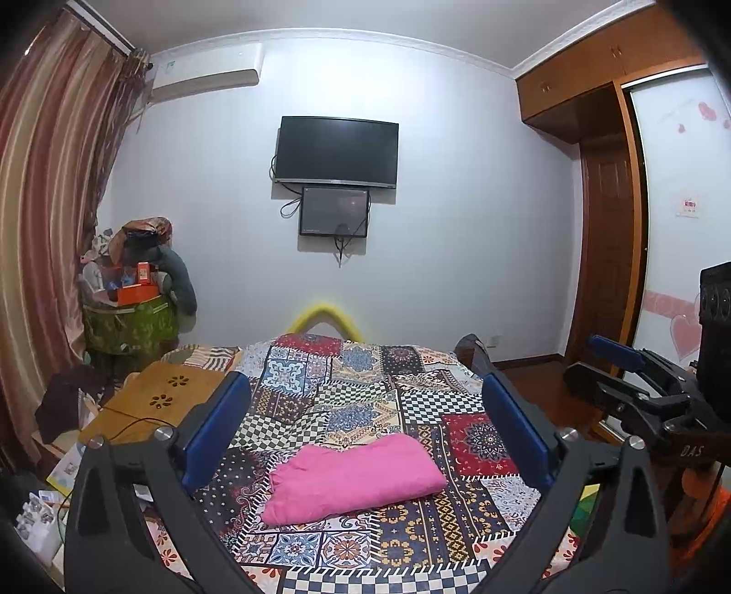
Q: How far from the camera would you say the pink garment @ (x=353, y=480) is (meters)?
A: ~0.342 m
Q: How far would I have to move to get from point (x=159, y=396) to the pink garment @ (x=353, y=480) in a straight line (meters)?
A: ~0.654 m
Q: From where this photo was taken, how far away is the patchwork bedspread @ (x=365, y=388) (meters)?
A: ~0.783 m
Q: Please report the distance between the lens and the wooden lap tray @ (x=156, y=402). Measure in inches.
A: ~23.3 in
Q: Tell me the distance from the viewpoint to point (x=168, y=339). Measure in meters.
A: ~1.378 m
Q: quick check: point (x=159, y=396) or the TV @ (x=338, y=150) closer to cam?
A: Point (x=159, y=396)
